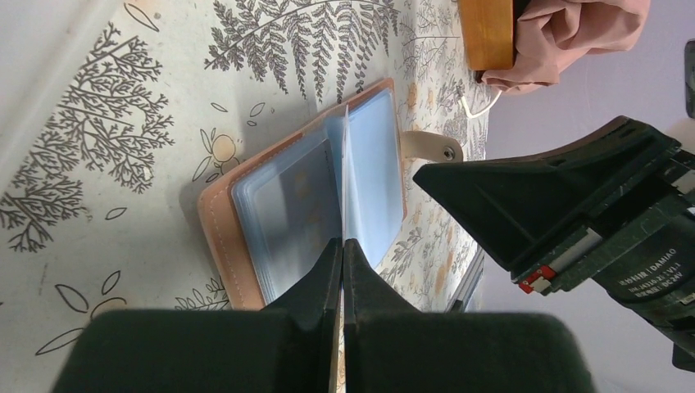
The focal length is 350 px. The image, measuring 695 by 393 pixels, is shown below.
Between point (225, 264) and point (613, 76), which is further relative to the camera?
point (613, 76)

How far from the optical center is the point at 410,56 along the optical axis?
0.839 ft

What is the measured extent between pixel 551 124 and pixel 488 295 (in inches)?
14.16

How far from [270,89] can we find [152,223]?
68 millimetres

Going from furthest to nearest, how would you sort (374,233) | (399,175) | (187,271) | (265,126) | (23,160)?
(399,175) > (374,233) > (265,126) > (187,271) > (23,160)

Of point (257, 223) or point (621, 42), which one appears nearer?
point (257, 223)

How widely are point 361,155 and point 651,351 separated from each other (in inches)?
27.98

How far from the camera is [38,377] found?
8.5cm

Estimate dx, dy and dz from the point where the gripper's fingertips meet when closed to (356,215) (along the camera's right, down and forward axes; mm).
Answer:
(6, -11, 37)

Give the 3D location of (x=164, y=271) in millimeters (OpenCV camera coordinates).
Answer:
(-58, 22, 110)

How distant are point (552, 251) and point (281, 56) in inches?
6.49

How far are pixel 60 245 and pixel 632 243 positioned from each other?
22.1 cm

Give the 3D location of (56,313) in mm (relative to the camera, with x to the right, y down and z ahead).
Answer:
(-73, 28, 87)

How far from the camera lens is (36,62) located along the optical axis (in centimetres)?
7.7

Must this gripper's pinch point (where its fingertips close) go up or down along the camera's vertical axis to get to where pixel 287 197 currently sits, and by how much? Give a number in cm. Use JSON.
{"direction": "up", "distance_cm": 2.0}

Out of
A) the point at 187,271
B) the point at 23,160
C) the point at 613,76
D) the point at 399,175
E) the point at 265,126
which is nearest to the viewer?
the point at 23,160

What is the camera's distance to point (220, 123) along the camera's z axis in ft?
0.397

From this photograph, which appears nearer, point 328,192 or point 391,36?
point 328,192

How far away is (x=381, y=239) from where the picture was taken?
0.719ft

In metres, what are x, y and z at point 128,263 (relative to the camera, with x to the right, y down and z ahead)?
(-0.063, 0.018, 0.100)

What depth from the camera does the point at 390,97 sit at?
209mm

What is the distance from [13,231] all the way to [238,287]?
63 mm

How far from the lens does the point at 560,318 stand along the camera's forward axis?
66.2 cm

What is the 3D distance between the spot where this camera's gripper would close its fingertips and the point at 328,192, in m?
0.027

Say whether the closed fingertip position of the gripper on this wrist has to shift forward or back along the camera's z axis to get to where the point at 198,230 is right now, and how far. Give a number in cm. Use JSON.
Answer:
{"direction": "back", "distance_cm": 3.0}

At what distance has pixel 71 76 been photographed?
8.3 cm

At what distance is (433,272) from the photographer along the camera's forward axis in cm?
38.8
